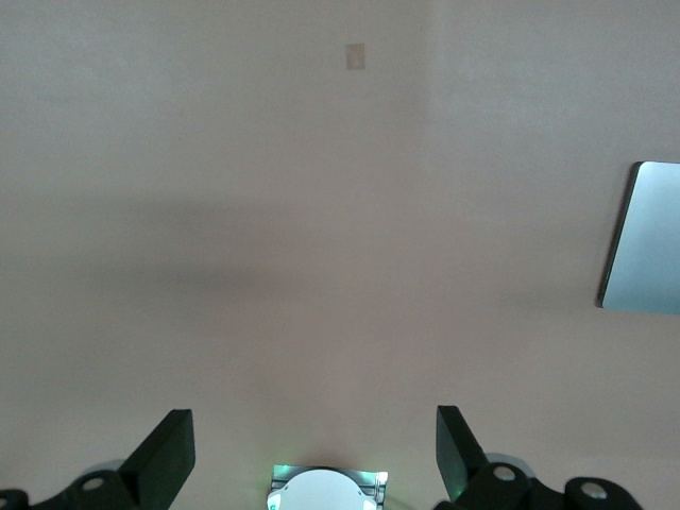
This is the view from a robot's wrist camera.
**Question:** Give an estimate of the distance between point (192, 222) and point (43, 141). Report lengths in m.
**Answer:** 0.222 metres or so.

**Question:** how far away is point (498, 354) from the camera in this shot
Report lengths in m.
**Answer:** Somewhere near 0.625 metres.

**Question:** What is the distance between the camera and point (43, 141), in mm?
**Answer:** Estimated at 548 millimetres.

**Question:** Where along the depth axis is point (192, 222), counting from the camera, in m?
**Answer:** Approximately 0.575 metres.

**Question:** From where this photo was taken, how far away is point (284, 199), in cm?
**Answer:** It's roughly 56.4 centimetres from the lens.

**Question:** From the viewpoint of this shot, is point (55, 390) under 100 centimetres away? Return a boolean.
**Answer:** True

